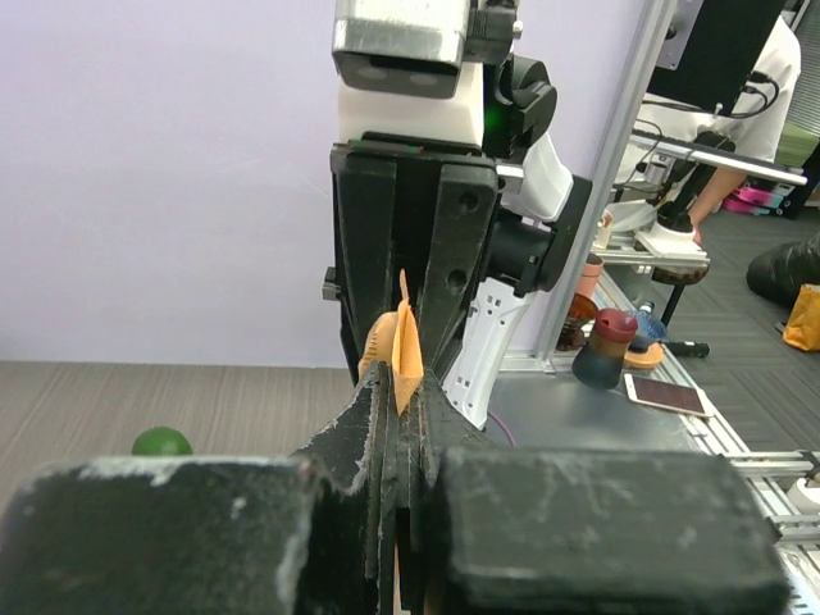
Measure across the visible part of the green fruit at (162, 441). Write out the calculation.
Real size ≈ 6.6 cm
Opposite edges: (135, 441), (187, 441)
Size in pixels = 187 - 135 = 52 px
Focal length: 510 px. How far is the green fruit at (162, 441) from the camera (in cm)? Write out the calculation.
Distance = focal length · real size / size in pixels = 510 · 6.6 / 52 = 64.7 cm
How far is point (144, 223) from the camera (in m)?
0.759
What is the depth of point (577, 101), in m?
0.730
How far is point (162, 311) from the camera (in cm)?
84.5
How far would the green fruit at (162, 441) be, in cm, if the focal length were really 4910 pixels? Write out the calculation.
Distance = focal length · real size / size in pixels = 4910 · 6.6 / 52 = 623.2 cm
